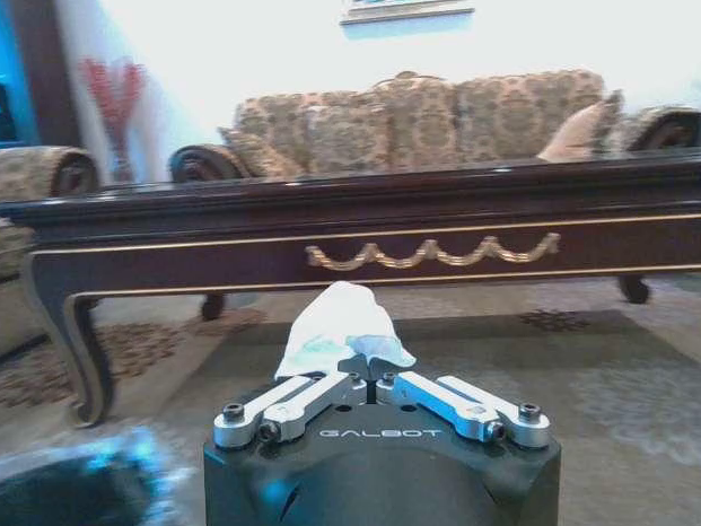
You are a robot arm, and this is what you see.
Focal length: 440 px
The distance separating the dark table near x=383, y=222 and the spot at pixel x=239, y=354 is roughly 73.6 centimetres.
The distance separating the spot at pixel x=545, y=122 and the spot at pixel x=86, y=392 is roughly 241.1 centimetres.
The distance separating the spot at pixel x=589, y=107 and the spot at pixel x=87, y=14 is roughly 303.9 centimetres.
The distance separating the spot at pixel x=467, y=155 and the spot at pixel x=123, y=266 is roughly 201.7 centimetres.
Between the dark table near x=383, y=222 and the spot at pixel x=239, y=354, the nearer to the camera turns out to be the dark table near x=383, y=222.
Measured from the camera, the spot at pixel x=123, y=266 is 89.0 centimetres away.
